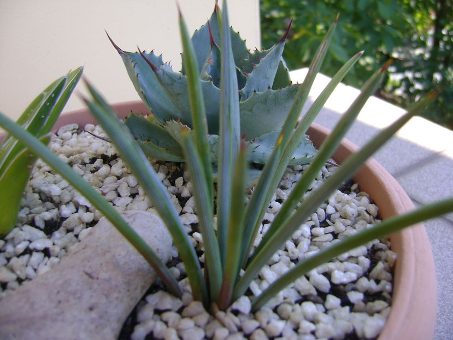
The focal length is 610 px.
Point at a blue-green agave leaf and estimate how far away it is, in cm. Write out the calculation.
Location: (148, 82)
Opposite edges: (107, 35), (170, 118)
Size in the image = √((170 − 107)² + (118 − 35)²) = 104 px
Actual size ≈ 7.1 cm
Distance = focal length × actual size ÷ size in the image = 610 × 7.1 ÷ 104 = 41.6 cm
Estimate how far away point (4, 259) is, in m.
0.366
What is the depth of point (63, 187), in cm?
42.1
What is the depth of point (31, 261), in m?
0.363
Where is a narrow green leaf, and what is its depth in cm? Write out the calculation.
Location: (286, 136)
Opposite edges: (241, 256), (336, 19)
Size in the image = √((336 − 241)² + (256 − 19)²) = 255 px
Actual size ≈ 13.9 cm
Distance = focal length × actual size ÷ size in the image = 610 × 13.9 ÷ 255 = 33.3 cm
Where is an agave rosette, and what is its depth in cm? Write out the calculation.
Location: (252, 95)
Opposite edges: (139, 94), (291, 99)
Size in the image = √((291 − 139)² + (99 − 94)²) = 152 px
Actual size ≈ 10.1 cm
Distance = focal length × actual size ÷ size in the image = 610 × 10.1 ÷ 152 = 40.5 cm
